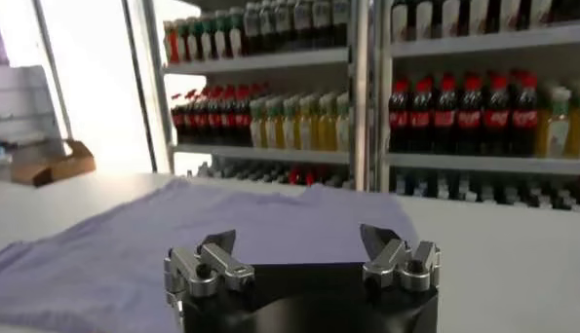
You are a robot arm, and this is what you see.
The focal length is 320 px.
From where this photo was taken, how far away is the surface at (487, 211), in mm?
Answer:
409 mm
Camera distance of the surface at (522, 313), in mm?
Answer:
278 mm
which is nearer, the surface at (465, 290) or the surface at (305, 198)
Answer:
The surface at (465, 290)
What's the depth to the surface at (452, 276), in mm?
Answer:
320 mm
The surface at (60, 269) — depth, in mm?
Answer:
351 mm
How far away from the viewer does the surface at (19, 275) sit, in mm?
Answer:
349 mm
